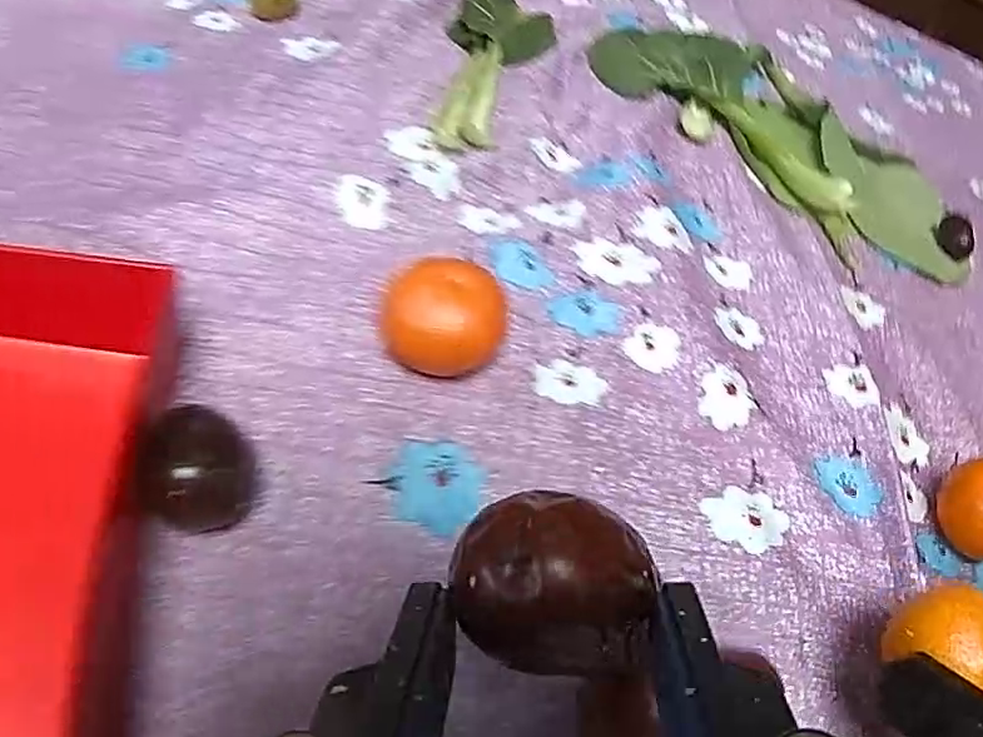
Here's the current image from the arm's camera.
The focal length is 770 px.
[request] How broad is the small orange at <441, 310>?
[reply] 0.033 meters
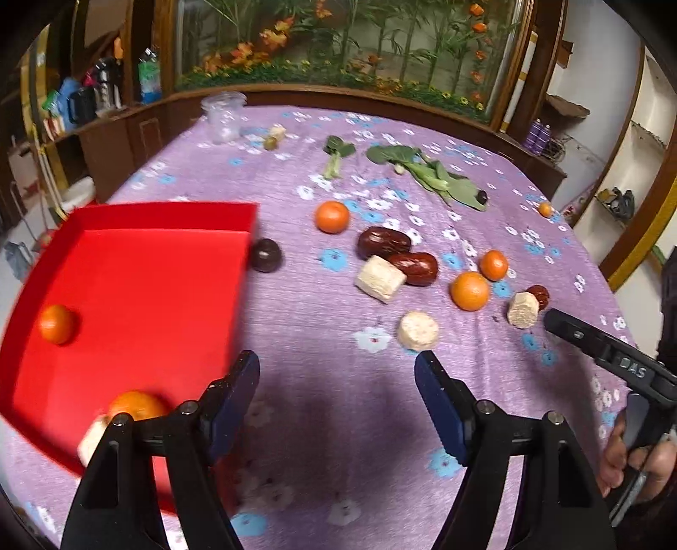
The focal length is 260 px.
[request] How broad is the tangerine at <332, 216>?
[reply] 0.033 meters
